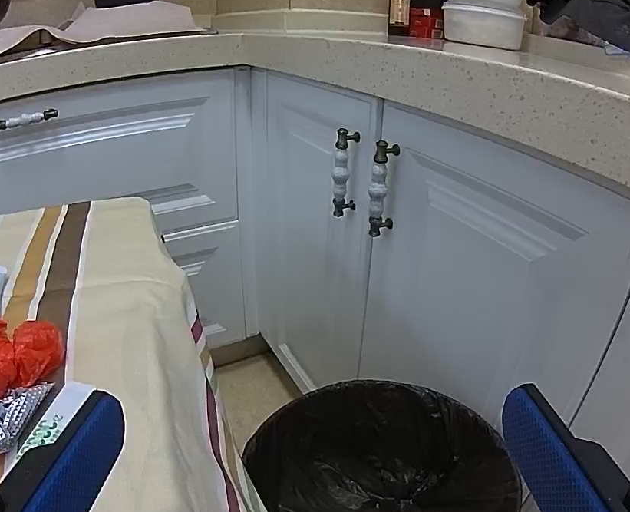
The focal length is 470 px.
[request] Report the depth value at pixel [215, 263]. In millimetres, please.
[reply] 974
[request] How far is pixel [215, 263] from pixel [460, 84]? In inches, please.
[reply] 27.8
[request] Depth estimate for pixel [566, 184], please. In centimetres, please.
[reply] 33.3
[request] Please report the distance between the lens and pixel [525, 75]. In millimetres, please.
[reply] 311
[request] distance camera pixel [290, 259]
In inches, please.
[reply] 33.4
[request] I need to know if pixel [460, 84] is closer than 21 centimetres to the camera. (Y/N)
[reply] N
